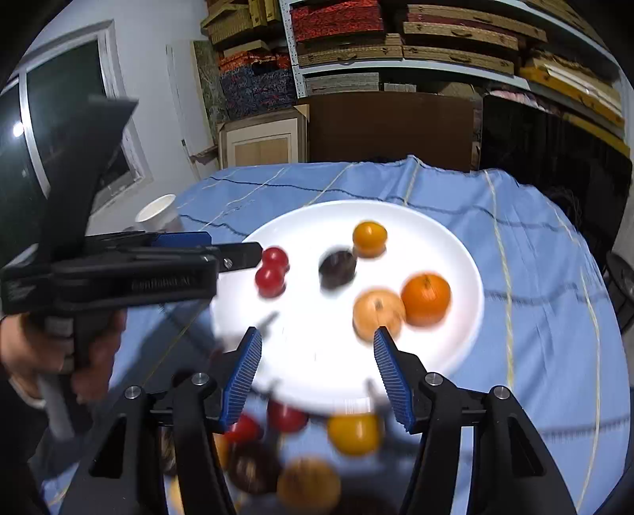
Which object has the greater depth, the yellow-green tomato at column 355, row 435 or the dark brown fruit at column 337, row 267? The dark brown fruit.
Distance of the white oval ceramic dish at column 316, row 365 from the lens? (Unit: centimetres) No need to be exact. 18 centimetres.
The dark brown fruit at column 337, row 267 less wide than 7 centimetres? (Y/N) Y.
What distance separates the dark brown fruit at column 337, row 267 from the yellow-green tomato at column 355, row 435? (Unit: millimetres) 154 millimetres.
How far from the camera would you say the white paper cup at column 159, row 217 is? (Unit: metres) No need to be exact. 0.30 metres.
